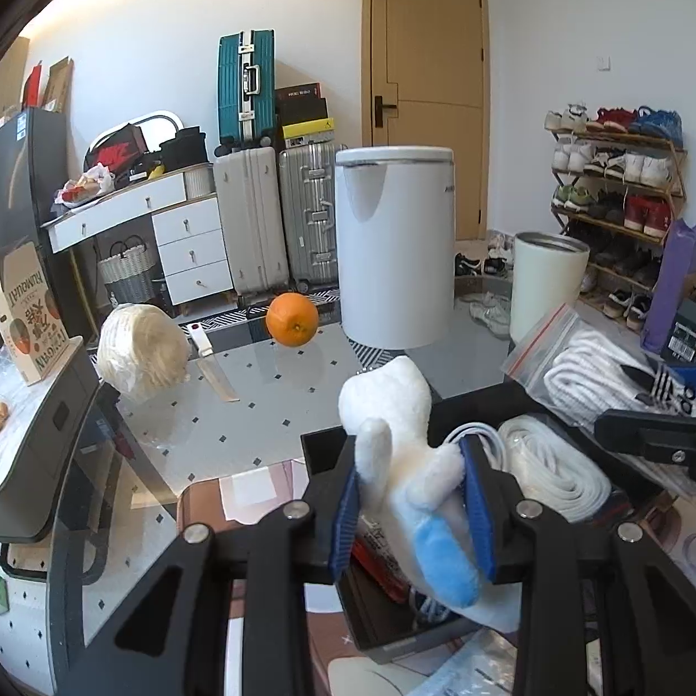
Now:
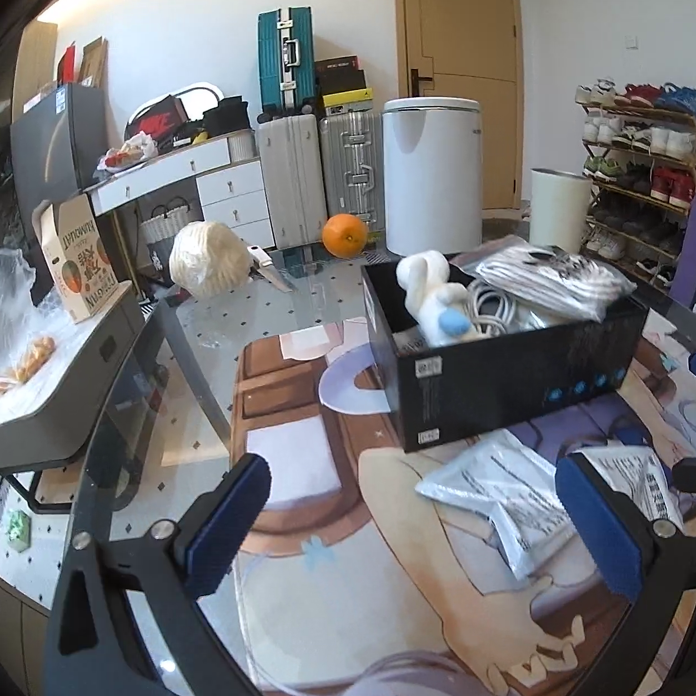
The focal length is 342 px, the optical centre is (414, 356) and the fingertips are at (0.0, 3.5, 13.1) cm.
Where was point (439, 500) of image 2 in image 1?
out of view
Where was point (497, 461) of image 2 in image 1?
[484, 673]
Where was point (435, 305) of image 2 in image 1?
[408, 512]
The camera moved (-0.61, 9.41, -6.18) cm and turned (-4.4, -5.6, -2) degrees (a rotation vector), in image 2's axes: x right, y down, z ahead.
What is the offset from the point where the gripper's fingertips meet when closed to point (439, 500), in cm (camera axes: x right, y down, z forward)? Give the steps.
Same point in image 1: out of view, so can't triangulate
Depth by eye ≈ 16.7 cm
Right of the camera ≈ 1.3 cm
Down from the camera ≈ 7.5 cm
Offset = (right, down, depth) − fingertips = (1.3, 7.5, 16.7) − (0.0, 3.5, 13.1) = (1.3, 4.0, 3.6) cm
Between the fingers? no
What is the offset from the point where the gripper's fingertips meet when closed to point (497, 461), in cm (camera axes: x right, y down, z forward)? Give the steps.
Same point in image 1: (484, 673)
Lens distortion: too large to triangulate
Depth by eye ≈ 18.4 cm
Right of the camera ≈ 4.8 cm
Down from the camera ≈ 6.0 cm
Offset = (right, down, depth) − fingertips = (4.8, 6.0, 18.4) − (0.0, 3.5, 13.1) = (4.8, 2.5, 5.3) cm
Between the fingers? no
